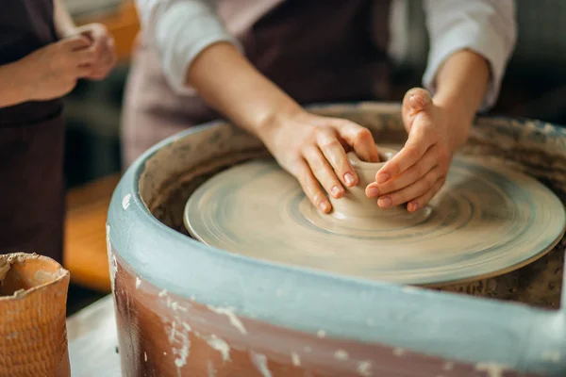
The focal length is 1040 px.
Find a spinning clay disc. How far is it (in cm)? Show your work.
Location: (376, 235)
Edges: (184, 218), (563, 229)
Apparent size = √((563 - 184)² + (229 - 218)²) = 379 px
True size ≈ 32.0 cm
Distance from the camera = focal length × true size / apparent size = 1040 × 32.0 / 379 = 87.8 cm
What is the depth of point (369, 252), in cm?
83.3
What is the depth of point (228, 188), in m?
0.968
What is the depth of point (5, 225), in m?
0.922
